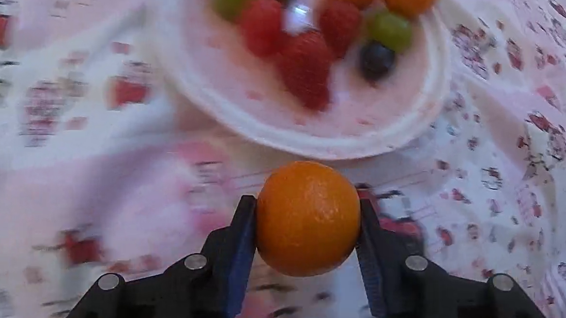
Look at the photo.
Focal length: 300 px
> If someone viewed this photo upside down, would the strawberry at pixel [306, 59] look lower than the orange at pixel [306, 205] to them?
yes
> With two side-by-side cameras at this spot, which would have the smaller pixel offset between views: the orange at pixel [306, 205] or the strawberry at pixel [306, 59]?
the strawberry
